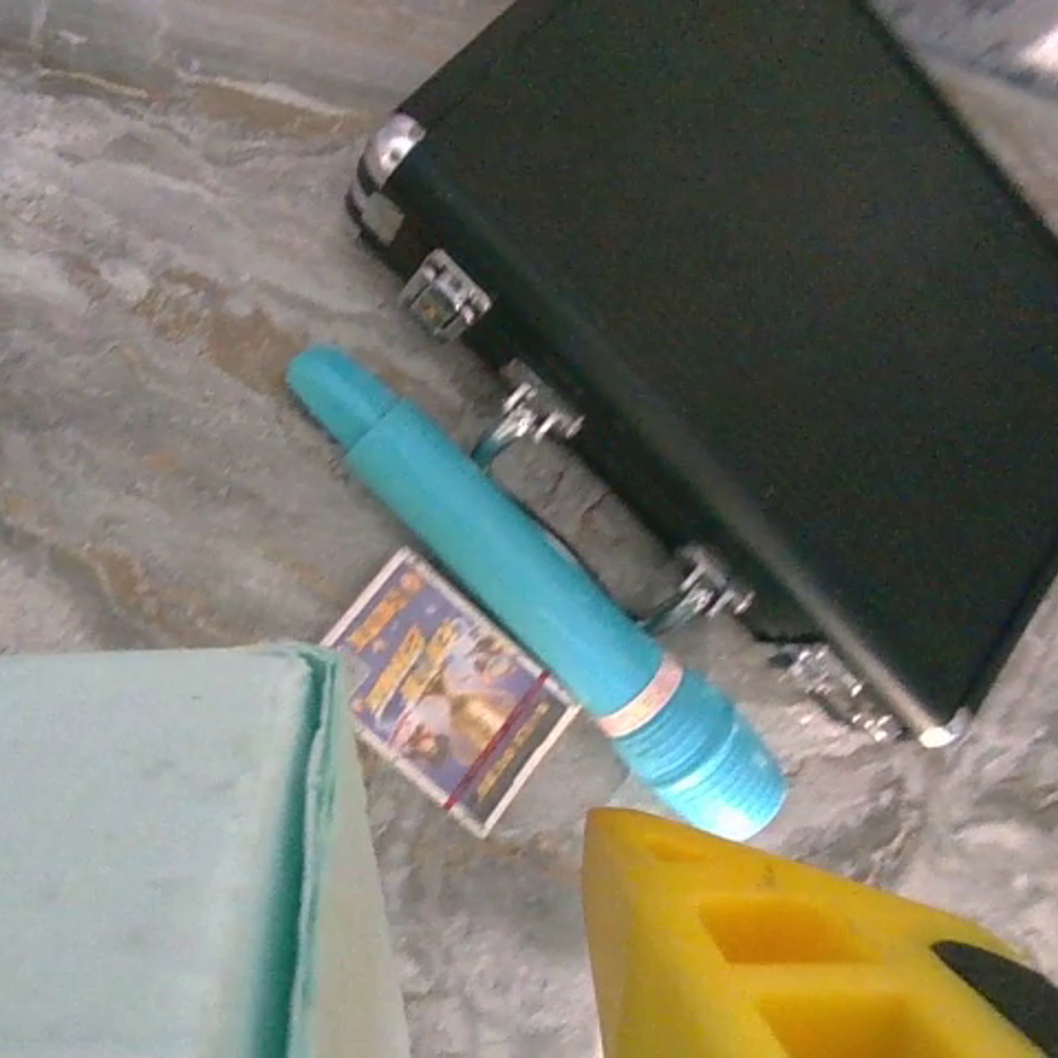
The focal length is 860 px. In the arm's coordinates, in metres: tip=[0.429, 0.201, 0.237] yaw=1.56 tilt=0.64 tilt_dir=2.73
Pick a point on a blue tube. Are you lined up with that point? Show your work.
Blue tube: at (679, 732)
Spot straight below the gripper: (278, 721)
Error right in the image ≈ 0.135 m
Error up in the image ≈ -0.008 m
Image right, in the arm's axes = (cos(yaw), sin(yaw)) = (cos(1.56), sin(1.56)) = (0.011, 1.000)
Image up, in the arm's axes = (-sin(yaw), cos(yaw)) = (-1.000, 0.011)
Move = error right * image right + error up * image up = 0.135 * (0.011, 1.000) + (-0.008) * (-1.000, 0.011) = (0.009, 0.135) m
Goal = tip + move = (0.429, 0.201) + (0.009, 0.135) = (0.438, 0.336) m
Length of the move = sqrt(0.009^2 + 0.135^2) = 0.135 m
Lined up (within 0.02 m)? 0.135 >= 0.02, so no
